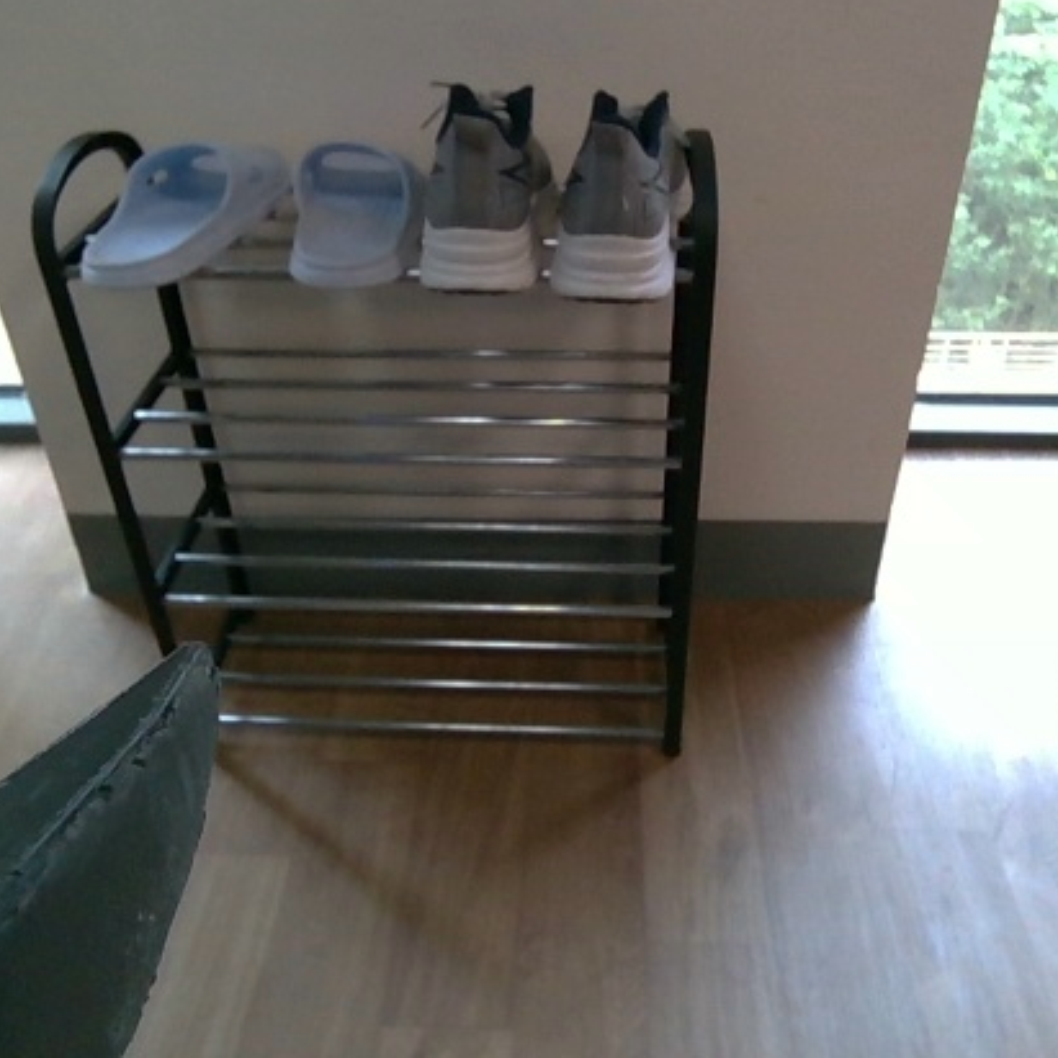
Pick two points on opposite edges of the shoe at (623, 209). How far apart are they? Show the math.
Physical size ≈ 14.1 cm
Edges: (610, 300), (639, 110)
Size in pixels = √((639 - 610)² + (300 - 110)²) = 192 px
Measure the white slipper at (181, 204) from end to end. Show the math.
Physical size ≈ 16.2 cm
Edges: (83, 279), (258, 147)
Size in pixels = √((258 - 83)² + (279 - 147)²) = 219 px
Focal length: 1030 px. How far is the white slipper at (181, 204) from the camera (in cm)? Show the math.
Depth = focal length · physical size / size in pixels = 1030 · 16.2 / 219 = 76.2 cm
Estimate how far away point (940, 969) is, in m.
0.83
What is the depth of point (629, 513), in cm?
109.5
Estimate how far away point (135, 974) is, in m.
0.08
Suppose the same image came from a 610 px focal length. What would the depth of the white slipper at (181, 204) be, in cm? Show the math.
Depth = focal length · physical size / size in pixels = 610 · 16.2 / 219 = 45.1 cm
